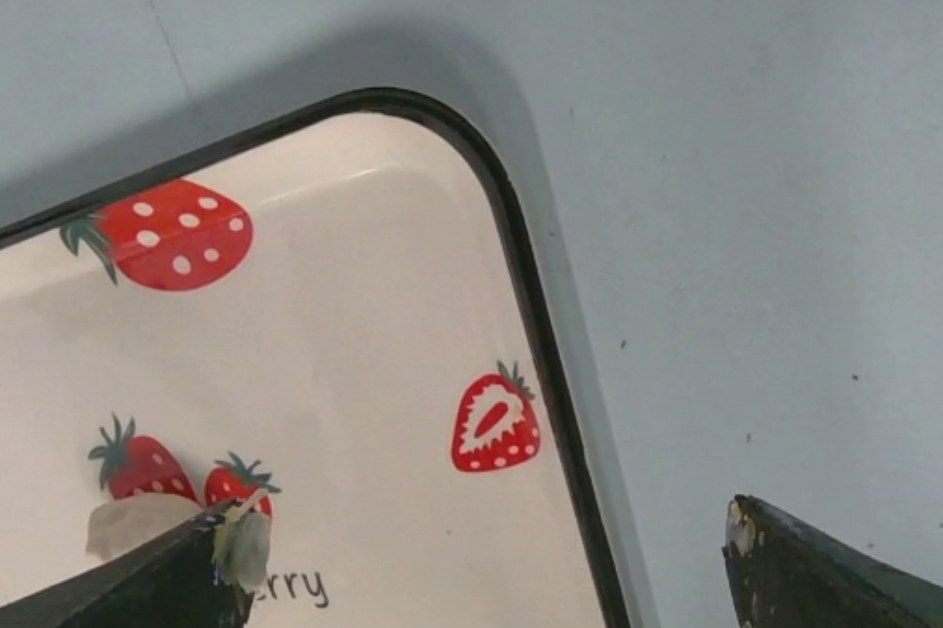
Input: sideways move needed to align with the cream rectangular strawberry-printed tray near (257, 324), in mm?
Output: Left 83 mm.
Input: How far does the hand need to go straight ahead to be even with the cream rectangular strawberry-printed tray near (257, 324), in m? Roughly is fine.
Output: 0.13 m.
